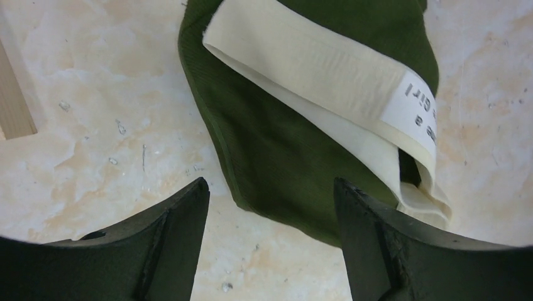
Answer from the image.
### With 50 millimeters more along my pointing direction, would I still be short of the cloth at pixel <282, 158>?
Nope.

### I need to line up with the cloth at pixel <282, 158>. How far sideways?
Right by 8 millimeters.

